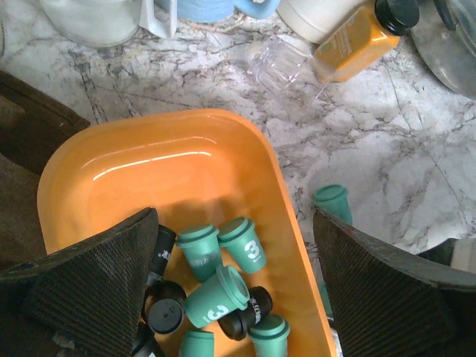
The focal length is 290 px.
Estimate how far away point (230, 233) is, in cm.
24.1
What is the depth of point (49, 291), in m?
0.07
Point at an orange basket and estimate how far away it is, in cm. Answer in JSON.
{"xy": [202, 166], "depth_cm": 26.9}
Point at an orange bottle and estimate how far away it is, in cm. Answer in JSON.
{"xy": [372, 31], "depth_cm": 27.7}
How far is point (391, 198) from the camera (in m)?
0.35
